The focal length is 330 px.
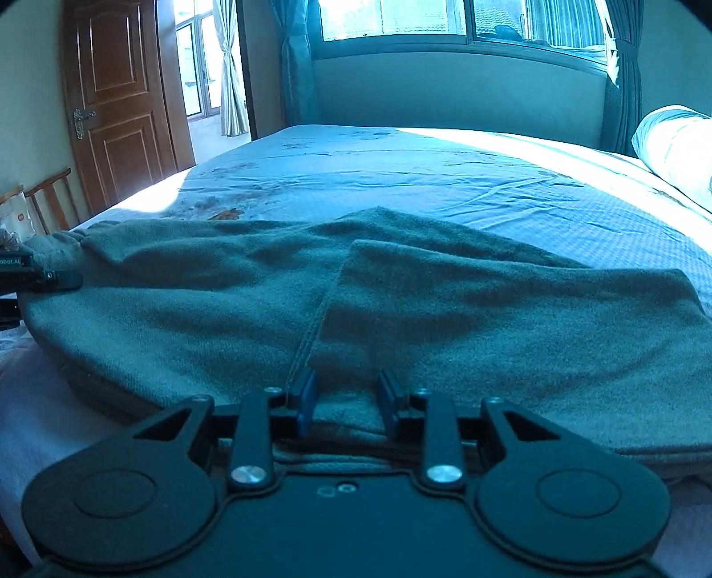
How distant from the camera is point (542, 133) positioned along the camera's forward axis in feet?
4.109

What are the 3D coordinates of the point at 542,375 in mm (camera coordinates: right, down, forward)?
(91, 34, 135)

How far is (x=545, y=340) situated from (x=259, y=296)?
162mm

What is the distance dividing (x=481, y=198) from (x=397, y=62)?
1.387 m

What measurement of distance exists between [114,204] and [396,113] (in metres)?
1.720

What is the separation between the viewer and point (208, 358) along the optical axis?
0.150 metres

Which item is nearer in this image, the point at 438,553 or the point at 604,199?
the point at 438,553

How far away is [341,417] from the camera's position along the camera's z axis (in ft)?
0.401

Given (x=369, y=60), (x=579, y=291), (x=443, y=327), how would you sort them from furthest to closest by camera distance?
(x=369, y=60) → (x=579, y=291) → (x=443, y=327)

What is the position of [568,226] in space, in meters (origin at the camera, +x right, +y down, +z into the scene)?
(0.248, -0.087, 0.309)

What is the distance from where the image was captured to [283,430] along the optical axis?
0.090 m

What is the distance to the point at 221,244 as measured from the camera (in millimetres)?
242

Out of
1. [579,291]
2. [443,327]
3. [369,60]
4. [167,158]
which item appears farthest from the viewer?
[167,158]

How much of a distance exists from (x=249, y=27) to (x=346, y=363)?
202.3cm

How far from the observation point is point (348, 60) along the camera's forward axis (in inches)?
52.65

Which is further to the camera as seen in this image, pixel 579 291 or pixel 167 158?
pixel 167 158

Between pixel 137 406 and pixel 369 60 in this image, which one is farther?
pixel 369 60

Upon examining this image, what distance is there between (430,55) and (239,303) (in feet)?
5.399

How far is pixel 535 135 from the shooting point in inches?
50.02

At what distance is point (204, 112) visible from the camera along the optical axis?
3208 millimetres

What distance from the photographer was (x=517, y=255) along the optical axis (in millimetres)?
227

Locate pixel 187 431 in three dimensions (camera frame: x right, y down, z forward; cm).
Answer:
(-3.8, 3.0, 6.8)

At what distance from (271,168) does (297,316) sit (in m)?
0.545
